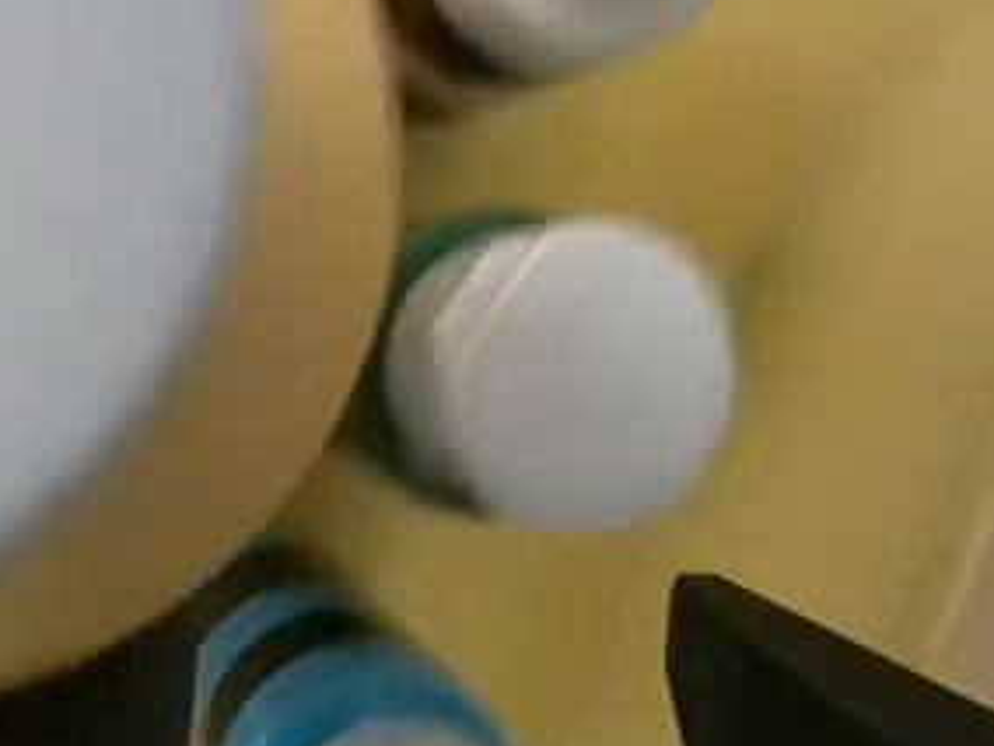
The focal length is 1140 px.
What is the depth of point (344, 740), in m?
0.109
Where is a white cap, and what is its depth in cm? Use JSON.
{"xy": [558, 341], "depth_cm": 9.6}
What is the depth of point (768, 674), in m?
0.083
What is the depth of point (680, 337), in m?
0.098
